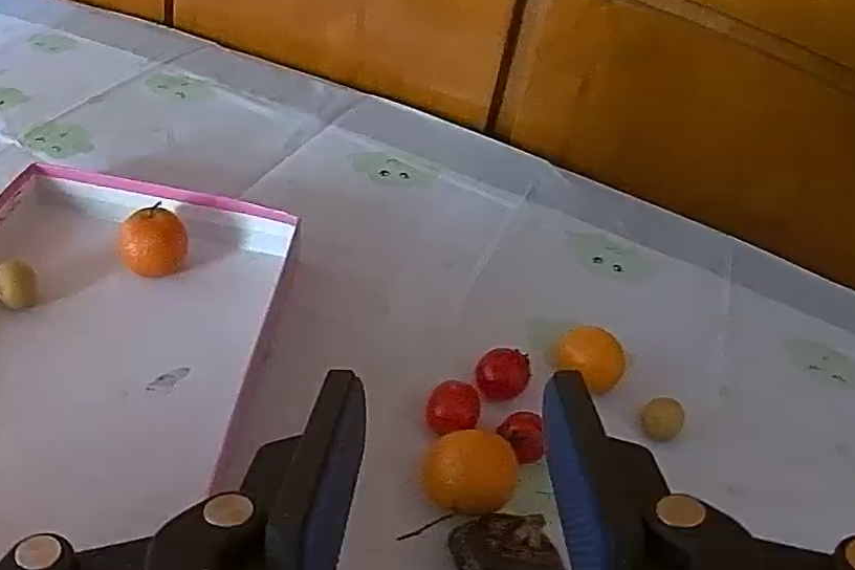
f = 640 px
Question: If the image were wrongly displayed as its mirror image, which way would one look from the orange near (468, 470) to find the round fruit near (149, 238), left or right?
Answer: right

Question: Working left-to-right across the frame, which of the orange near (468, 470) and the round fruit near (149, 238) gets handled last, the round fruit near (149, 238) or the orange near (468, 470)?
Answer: the orange

